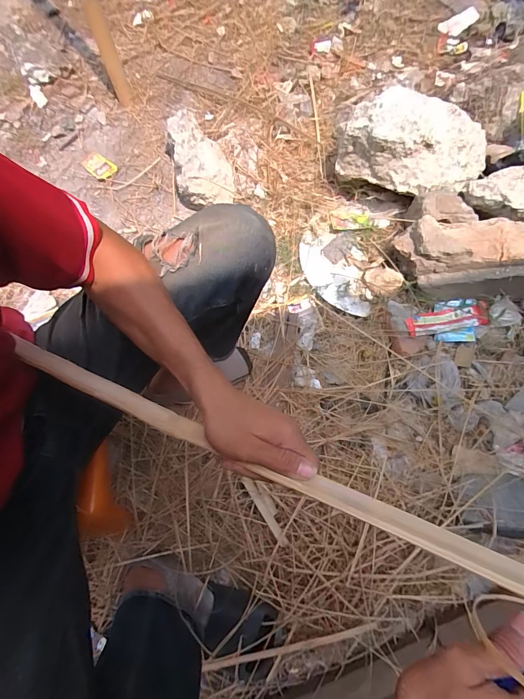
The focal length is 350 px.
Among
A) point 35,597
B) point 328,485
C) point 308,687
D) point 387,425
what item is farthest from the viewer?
point 387,425

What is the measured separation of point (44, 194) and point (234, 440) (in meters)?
0.274

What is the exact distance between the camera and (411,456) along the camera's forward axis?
0.789 meters

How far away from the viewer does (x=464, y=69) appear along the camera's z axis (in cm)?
115.9

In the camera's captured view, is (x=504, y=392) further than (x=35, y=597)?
Yes

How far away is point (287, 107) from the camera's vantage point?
3.613ft

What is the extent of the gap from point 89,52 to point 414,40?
3.530ft

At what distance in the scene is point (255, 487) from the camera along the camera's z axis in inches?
27.64

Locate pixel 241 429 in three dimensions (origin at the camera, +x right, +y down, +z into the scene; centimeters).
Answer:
(-1.9, 7.2, 31.9)

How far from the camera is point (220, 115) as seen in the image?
3.641 ft

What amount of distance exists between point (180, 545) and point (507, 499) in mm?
637

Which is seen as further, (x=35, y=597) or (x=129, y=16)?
(x=129, y=16)

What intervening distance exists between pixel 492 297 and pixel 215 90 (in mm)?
1031

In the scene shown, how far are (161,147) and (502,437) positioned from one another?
47.03 inches

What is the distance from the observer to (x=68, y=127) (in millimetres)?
1080

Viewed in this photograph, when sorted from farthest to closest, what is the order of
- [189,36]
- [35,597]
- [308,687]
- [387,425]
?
[189,36] > [387,425] > [308,687] > [35,597]

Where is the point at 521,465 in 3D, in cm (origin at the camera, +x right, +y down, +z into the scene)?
(57.3, 25.7, 78.3)

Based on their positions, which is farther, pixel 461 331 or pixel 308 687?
pixel 461 331

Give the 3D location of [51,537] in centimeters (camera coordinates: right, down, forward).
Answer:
(-27.1, 24.2, 45.6)

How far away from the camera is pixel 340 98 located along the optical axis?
3.624 ft

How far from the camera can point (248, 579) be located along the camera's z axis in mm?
674

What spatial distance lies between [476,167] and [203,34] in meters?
0.984

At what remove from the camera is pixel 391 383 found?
834 millimetres
